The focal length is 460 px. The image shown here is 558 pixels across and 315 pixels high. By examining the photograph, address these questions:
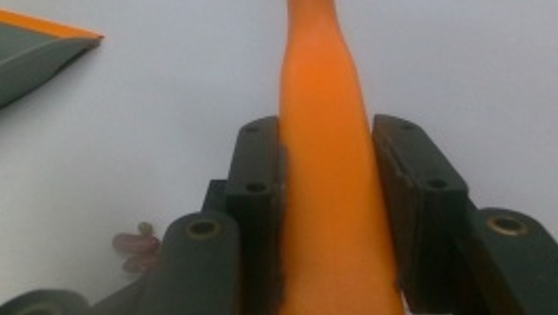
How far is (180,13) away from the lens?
271mm

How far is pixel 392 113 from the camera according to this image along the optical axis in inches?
8.16

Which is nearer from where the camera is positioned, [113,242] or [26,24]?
[113,242]

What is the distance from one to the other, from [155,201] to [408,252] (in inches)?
4.98

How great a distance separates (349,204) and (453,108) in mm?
148

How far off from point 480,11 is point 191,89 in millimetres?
172

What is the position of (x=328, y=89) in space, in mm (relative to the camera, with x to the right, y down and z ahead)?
(10, -13, 88)

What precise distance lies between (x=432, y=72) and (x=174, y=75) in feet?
0.425

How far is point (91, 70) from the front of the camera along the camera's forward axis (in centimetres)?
23.8

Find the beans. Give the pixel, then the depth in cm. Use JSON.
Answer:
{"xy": [138, 248], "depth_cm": 16.7}

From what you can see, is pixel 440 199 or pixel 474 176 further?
pixel 474 176

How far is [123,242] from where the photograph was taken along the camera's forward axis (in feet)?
0.556

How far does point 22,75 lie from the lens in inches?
8.48

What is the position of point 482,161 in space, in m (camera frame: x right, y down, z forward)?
(0.083, 0.002, 0.186)

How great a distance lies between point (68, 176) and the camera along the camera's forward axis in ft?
0.630

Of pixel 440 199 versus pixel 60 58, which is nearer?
pixel 440 199

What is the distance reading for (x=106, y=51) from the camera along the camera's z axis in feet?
0.818

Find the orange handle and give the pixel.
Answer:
(324, 117)

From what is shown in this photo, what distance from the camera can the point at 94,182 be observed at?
0.620 feet
